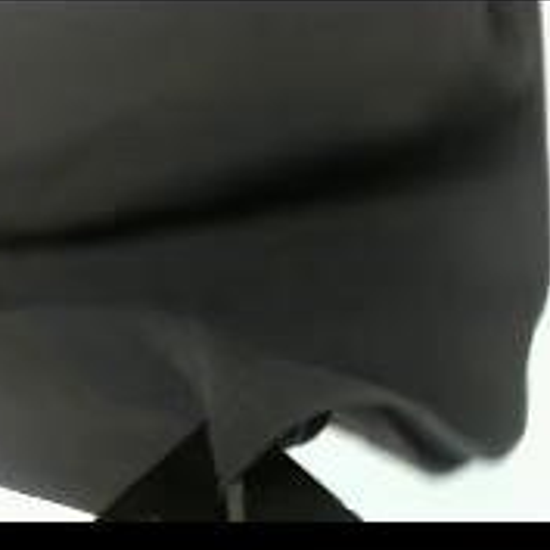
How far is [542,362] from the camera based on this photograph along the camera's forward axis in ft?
0.73

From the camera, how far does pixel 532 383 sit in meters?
0.23

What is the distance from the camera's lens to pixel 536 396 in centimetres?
22.8

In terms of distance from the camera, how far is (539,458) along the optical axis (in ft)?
0.77

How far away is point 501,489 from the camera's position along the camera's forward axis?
0.25 metres

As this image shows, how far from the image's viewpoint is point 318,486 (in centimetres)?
14.6

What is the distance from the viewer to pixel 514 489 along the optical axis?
0.796ft

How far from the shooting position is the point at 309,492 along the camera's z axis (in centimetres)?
14.2
